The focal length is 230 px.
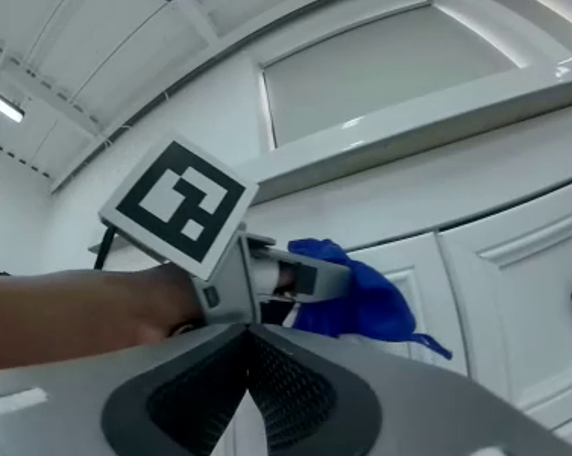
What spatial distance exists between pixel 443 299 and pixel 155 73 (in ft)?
8.74

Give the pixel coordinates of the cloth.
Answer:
(369, 302)

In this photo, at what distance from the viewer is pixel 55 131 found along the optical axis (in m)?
1.95

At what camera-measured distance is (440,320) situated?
191mm

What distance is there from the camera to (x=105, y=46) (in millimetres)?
1347

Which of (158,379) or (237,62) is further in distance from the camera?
(237,62)

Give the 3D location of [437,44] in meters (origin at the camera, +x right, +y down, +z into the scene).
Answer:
(1.013, -1.116, 1.086)

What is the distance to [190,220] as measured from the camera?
0.11 meters

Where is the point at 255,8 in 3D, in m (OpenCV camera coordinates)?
(-0.189, -1.856, 1.432)

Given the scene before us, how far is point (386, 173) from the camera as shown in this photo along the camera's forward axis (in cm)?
26.5

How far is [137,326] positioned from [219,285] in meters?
0.06

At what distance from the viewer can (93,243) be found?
15.97 inches

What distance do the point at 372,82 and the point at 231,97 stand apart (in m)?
0.92

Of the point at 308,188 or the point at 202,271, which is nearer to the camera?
the point at 202,271

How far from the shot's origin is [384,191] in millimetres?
258

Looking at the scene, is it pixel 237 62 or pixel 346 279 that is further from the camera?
pixel 237 62

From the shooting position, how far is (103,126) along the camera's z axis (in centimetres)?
208.6

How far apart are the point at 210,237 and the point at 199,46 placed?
2.38 meters
